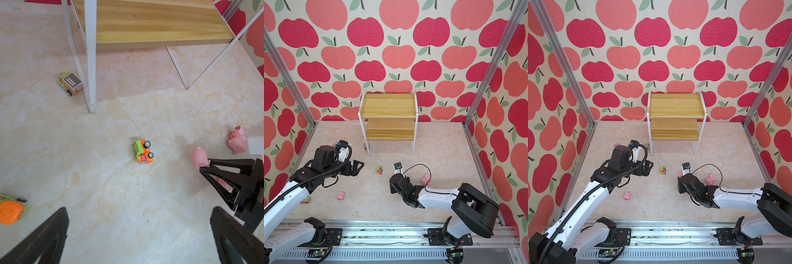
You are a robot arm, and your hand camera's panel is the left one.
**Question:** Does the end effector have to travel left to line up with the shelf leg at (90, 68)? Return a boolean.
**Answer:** true

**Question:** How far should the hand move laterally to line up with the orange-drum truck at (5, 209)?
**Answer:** 18.0 centimeters to the left

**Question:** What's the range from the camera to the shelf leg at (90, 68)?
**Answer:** roughly 21.1 centimeters

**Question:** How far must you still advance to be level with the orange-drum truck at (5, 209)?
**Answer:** roughly 7.3 centimeters

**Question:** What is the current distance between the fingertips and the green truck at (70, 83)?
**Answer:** roughly 27.6 centimeters

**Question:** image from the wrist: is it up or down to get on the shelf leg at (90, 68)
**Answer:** up

